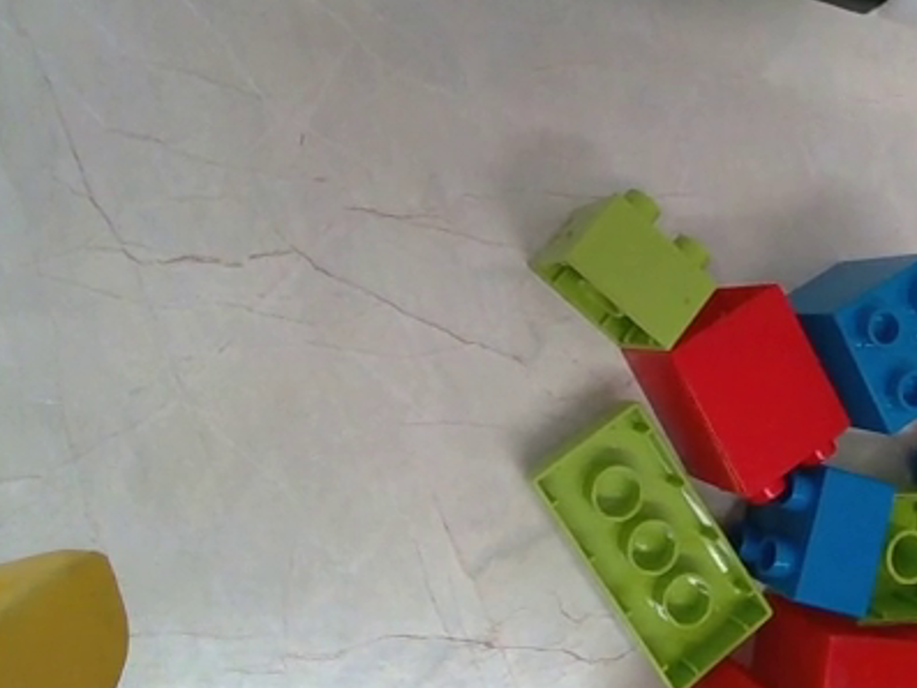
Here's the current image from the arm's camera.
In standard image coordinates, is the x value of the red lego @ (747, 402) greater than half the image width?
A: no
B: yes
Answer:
B
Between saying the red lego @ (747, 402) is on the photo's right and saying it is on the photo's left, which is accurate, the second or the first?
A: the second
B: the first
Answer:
B
